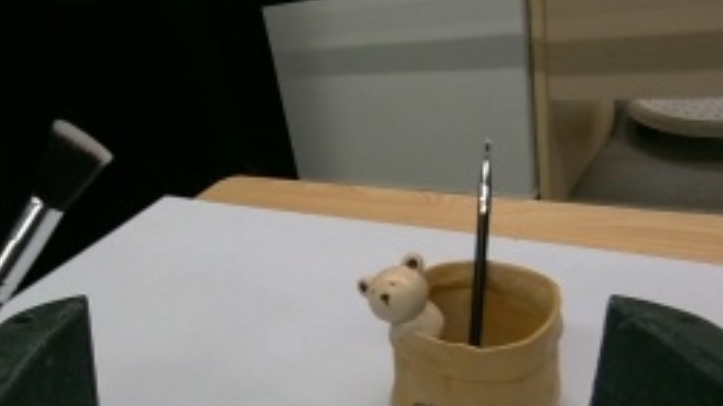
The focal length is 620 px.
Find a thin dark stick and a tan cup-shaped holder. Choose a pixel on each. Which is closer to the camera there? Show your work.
Thin dark stick: at (484, 181), depth ~ 30.9 cm
Tan cup-shaped holder: at (475, 395), depth ~ 27.4 cm
Depths: 27.4 < 30.9
Closer: tan cup-shaped holder
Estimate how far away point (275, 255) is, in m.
0.531
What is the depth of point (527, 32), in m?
1.361
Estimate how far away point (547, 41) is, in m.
1.365
